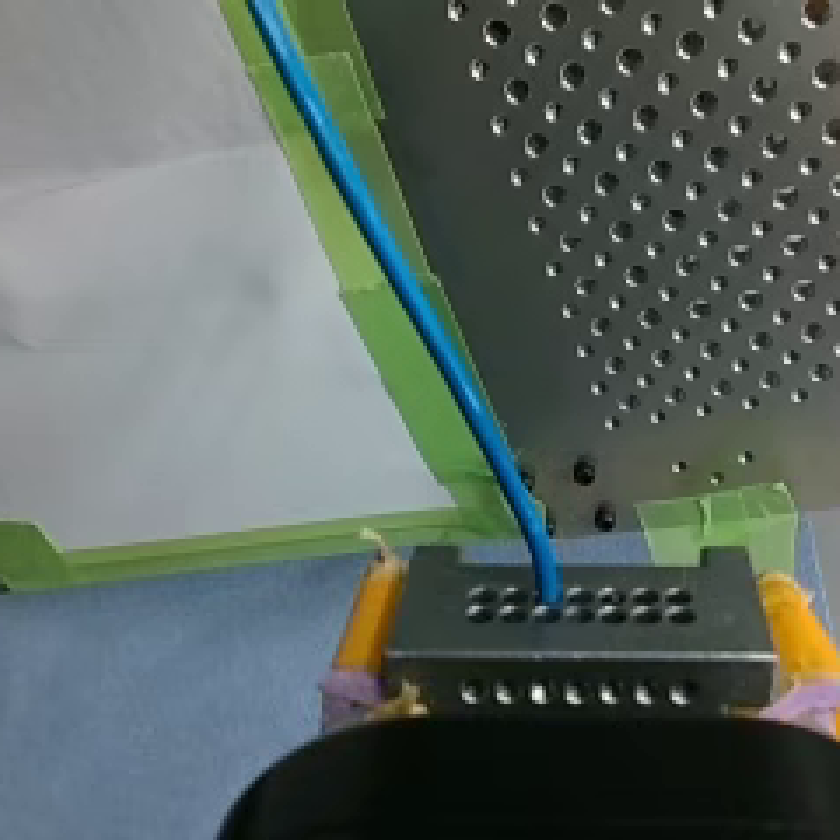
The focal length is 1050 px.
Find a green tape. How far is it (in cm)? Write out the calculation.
Position in the image: (747, 516)
Endpoints: (642, 528), (796, 528)
Span in pixels = 796 - 642 = 154 px
Actual span: about 7.1 cm
Depth = focal length * actual span / span in pixels = 1050 * 7.1 / 154 = 48.4 cm
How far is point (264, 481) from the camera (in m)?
0.522
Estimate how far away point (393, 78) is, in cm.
36.4
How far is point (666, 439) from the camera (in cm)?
46.0
